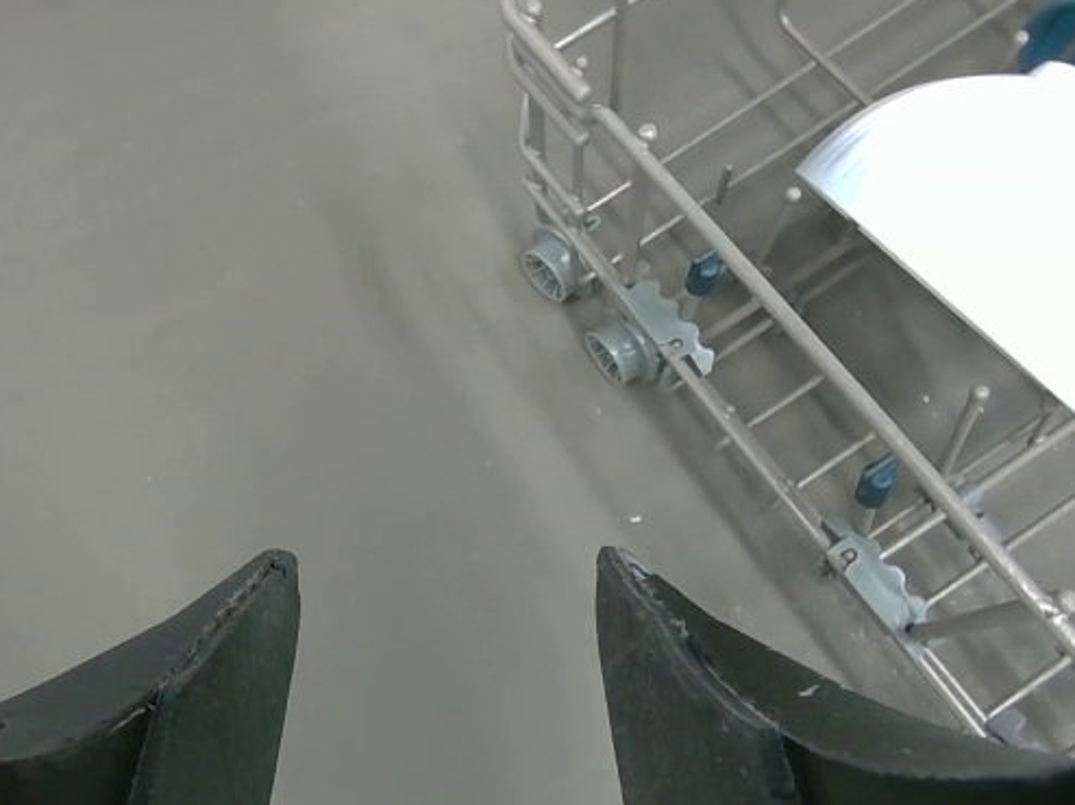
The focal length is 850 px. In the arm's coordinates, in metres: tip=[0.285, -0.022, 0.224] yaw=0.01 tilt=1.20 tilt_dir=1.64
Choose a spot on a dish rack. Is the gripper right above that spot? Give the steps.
Dish rack: pixel (680, 68)
Going straight down, the gripper lands at: (523, 669)
Gap right in the picture ≈ 0.084 m
Gap up in the picture ≈ 0.277 m
Picture right, in the arm's axes = (cos(yaw), sin(yaw)) = (cos(0.01), sin(0.01)) = (1.000, 0.010)
Picture up, in the arm's axes = (-sin(yaw), cos(yaw)) = (-0.010, 1.000)
Move = gap right · picture right + gap up · picture up = 0.084 · (1.000, 0.010) + 0.277 · (-0.010, 1.000) = (0.081, 0.278) m
Target = tip + move = (0.285, -0.022) + (0.081, 0.278) = (0.366, 0.256) m
Length of the move = √(0.081² + 0.278²) = 0.290 m
Lined up (within 0.02 m)? 0.290 ≥ 0.02, so no
